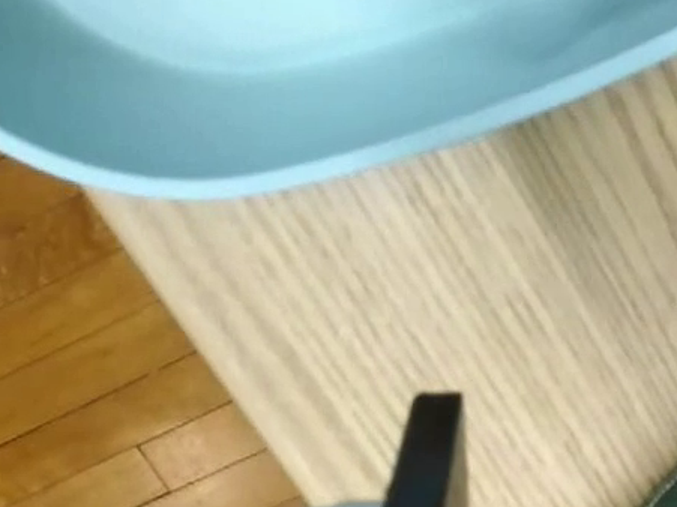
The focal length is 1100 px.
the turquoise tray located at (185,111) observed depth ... 0.214 meters
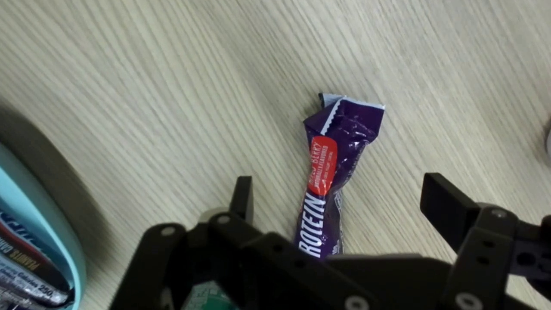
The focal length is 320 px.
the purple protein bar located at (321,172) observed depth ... 0.196 meters
